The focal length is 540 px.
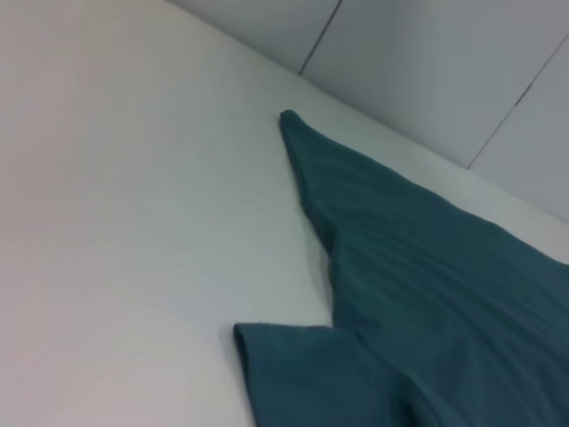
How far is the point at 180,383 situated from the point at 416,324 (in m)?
0.212

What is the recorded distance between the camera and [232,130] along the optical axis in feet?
1.791

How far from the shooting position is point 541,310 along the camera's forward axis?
0.586 m

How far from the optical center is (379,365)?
319 millimetres

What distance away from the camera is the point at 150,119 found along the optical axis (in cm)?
46.0

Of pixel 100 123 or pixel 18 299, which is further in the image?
pixel 100 123

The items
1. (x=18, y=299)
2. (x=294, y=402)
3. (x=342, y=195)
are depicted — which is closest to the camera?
(x=18, y=299)

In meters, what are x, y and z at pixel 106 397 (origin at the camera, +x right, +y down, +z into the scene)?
(-0.066, 0.069, 0.208)

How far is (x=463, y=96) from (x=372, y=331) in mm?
820

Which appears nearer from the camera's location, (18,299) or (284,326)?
(18,299)

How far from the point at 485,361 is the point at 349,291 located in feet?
0.406

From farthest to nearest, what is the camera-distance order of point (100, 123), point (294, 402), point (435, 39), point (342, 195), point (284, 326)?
point (435, 39) > point (342, 195) > point (100, 123) > point (284, 326) > point (294, 402)

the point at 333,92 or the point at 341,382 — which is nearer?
the point at 341,382

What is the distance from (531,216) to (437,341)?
76.1 cm

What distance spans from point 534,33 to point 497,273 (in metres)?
0.604

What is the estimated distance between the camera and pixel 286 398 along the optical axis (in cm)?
26.0

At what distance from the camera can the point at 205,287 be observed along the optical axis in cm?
30.0

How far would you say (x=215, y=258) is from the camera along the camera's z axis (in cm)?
33.0

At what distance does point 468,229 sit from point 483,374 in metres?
0.346

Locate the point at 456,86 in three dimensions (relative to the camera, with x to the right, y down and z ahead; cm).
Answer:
(33.7, -24.8, 103.5)

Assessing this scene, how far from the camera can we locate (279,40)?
0.973m

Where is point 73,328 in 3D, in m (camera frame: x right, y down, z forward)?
(-0.085, 0.046, 0.227)

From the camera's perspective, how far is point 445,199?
78.9 centimetres
